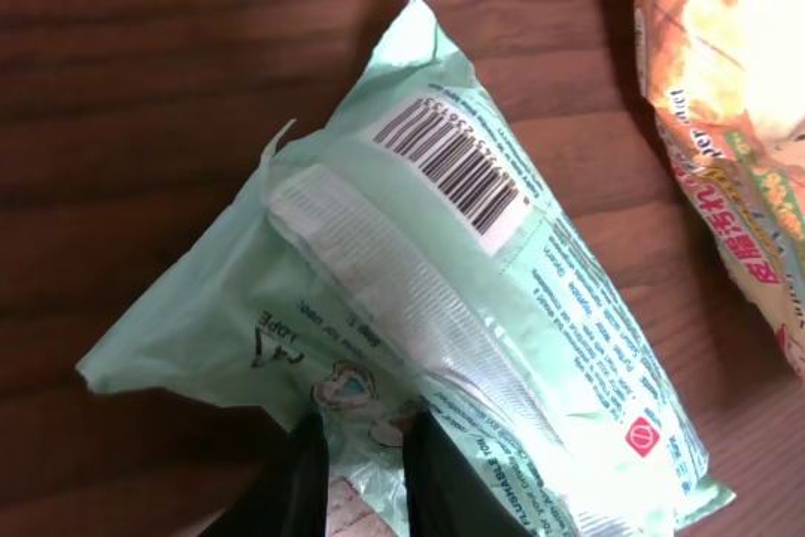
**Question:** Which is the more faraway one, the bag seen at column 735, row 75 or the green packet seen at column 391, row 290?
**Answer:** the bag

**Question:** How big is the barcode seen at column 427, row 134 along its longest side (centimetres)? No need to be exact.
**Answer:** approx. 2 centimetres

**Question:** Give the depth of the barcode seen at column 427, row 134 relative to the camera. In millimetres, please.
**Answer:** approx. 77 millimetres

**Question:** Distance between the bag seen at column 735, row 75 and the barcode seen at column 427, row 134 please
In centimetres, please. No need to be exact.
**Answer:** approx. 7 centimetres

